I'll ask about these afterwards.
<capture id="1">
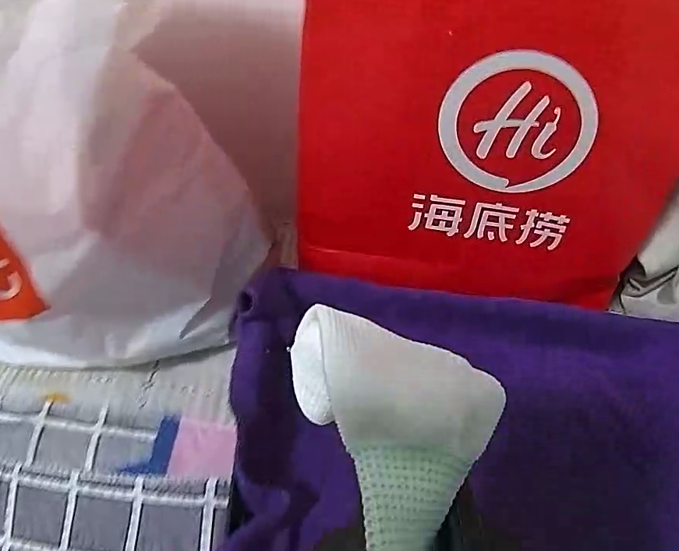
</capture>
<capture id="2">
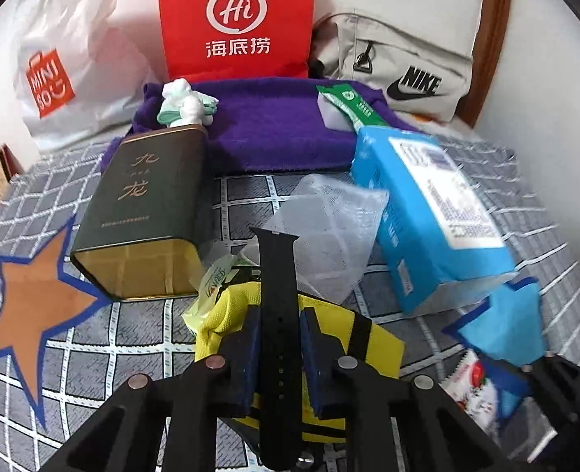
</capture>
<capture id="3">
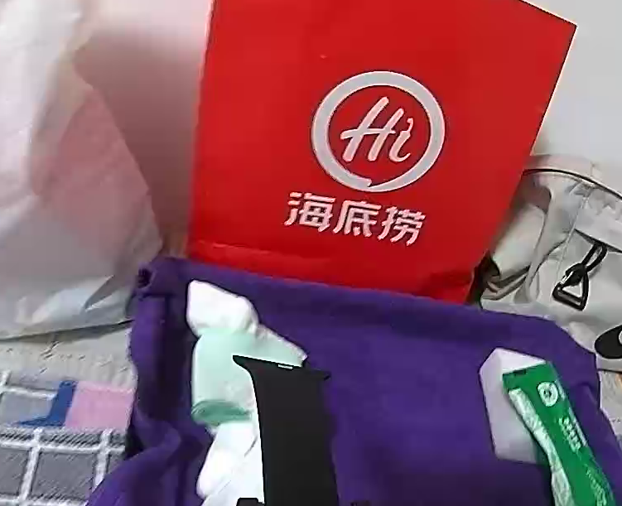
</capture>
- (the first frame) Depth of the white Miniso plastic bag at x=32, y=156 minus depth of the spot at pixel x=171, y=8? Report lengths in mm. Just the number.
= -137
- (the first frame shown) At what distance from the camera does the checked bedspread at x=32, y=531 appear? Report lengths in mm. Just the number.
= 202
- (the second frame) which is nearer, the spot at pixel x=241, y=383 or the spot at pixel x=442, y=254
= spot at pixel x=241, y=383
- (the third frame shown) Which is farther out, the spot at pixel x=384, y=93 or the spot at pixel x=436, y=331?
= spot at pixel x=436, y=331
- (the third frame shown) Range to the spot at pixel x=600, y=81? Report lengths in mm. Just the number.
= 435
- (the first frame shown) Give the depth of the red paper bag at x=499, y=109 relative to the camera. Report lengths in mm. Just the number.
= 226
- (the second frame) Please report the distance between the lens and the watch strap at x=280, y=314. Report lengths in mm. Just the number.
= 114
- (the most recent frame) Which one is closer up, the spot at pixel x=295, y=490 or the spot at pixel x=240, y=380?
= spot at pixel x=295, y=490
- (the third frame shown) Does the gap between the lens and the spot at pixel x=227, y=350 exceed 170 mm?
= Yes
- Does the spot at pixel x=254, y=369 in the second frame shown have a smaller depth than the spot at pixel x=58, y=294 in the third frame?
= Yes
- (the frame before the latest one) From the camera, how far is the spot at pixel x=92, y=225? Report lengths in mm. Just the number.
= 109
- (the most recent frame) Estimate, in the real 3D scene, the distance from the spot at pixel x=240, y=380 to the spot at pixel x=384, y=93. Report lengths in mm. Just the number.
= 194
